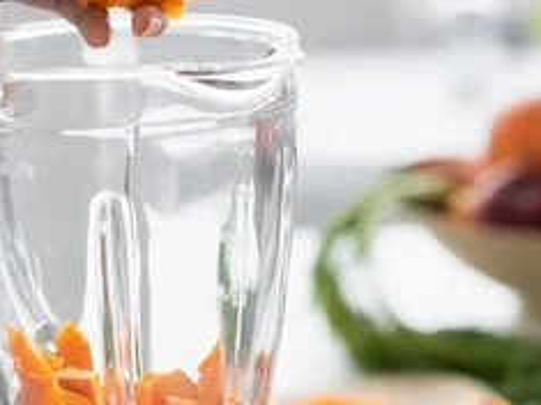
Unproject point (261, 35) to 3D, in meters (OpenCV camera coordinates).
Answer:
(0.00, -0.06, 0.67)

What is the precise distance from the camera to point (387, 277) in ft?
4.69

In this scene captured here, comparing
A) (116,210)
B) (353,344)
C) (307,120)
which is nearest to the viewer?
(116,210)

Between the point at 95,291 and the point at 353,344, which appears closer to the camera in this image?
the point at 95,291

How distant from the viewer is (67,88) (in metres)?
0.67

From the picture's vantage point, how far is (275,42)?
0.66 metres

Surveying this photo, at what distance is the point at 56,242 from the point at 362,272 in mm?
636

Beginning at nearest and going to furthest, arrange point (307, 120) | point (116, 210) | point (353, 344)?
point (116, 210), point (353, 344), point (307, 120)

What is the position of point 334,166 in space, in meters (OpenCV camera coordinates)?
(0.07, -0.04, 1.88)

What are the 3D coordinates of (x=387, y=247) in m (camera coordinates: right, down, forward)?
(0.10, 0.04, 1.51)

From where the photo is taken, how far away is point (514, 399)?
45.4 inches

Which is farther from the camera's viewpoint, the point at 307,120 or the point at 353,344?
the point at 307,120

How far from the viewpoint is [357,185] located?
1.90m

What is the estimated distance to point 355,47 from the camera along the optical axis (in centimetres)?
242

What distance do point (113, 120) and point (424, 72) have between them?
159 centimetres

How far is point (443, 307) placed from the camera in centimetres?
136

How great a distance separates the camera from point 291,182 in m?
0.69

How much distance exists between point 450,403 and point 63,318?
18.3 inches

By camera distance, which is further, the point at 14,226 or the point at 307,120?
the point at 307,120

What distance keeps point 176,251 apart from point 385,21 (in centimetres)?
177

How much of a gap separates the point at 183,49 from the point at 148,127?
0.11 meters

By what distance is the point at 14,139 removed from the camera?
0.64m

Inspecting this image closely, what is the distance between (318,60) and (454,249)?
3.47 feet
